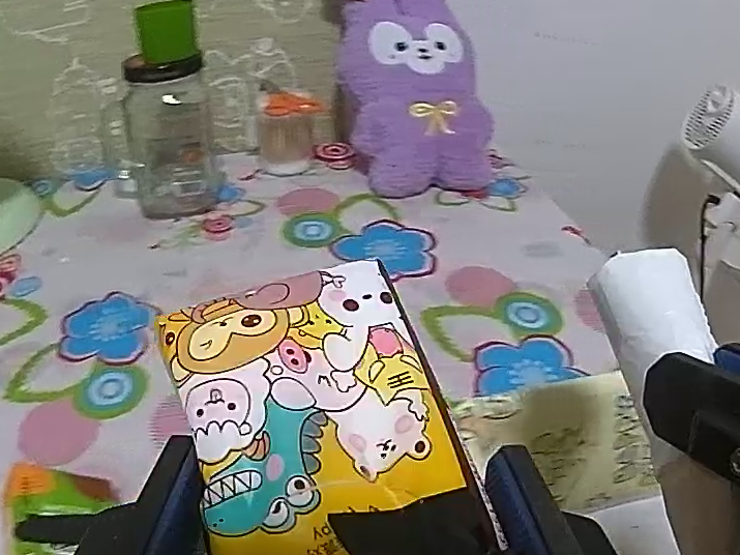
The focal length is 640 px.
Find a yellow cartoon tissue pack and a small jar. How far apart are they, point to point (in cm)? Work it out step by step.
Yellow cartoon tissue pack: at (350, 538), depth: about 9.3 cm
Small jar: at (287, 117), depth: about 57.5 cm
Difference across the image: about 20.3 cm
Depth difference = 57.5 - 9.3 = 48.2 cm
Distance = sqrt(difference across the image^2 + depth difference^2) = sqrt(20.3^2 + 48.2^2) = 52.3 cm
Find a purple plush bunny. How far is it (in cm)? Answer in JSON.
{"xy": [408, 57], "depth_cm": 56.2}
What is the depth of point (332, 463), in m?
0.102
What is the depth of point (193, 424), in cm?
10.7
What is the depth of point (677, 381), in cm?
11.7
